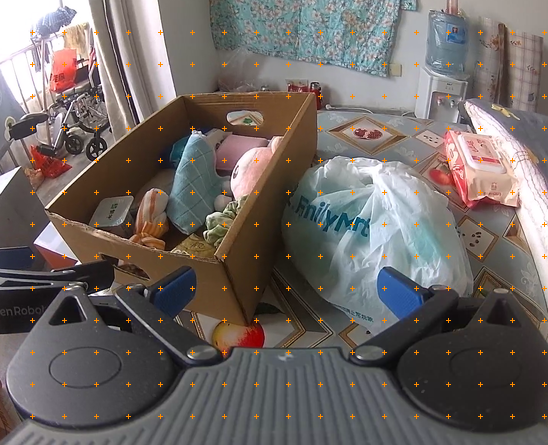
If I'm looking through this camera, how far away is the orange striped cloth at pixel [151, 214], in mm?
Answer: Its depth is about 364 mm.
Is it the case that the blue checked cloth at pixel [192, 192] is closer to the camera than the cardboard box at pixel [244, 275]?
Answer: no
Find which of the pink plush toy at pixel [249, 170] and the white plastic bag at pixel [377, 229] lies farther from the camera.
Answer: The pink plush toy is farther.
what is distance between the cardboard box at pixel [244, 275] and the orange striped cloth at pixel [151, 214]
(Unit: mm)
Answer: Best guess: 184 mm.
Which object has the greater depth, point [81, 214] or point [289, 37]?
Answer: I'd go with point [289, 37].
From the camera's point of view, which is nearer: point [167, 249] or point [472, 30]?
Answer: point [167, 249]
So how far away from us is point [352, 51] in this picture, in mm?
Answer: It's about 1538 mm away.
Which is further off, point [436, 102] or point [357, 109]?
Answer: My answer is point [357, 109].
